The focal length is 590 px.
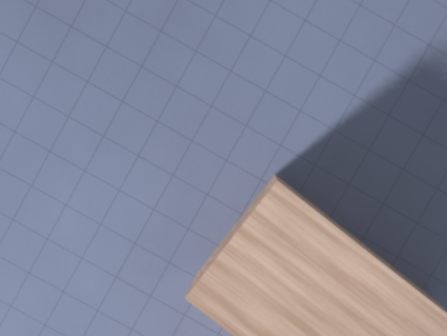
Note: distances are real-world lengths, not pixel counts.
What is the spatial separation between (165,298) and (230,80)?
0.245 ft

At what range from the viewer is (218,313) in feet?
0.54

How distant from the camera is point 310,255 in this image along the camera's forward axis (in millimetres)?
161

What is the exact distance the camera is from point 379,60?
0.19 m

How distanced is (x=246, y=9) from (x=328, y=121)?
0.04m

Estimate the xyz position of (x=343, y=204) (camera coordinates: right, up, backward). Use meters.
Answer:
(0.039, -0.012, -0.190)

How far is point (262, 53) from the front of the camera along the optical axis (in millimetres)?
190

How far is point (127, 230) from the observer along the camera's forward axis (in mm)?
195

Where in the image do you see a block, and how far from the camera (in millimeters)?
(324, 304), 161 millimeters

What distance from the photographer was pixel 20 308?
199 millimetres

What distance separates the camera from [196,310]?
0.20 m

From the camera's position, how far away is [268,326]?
16.2 cm

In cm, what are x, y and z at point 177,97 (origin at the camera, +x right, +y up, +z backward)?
(-1.5, 2.3, -19.2)
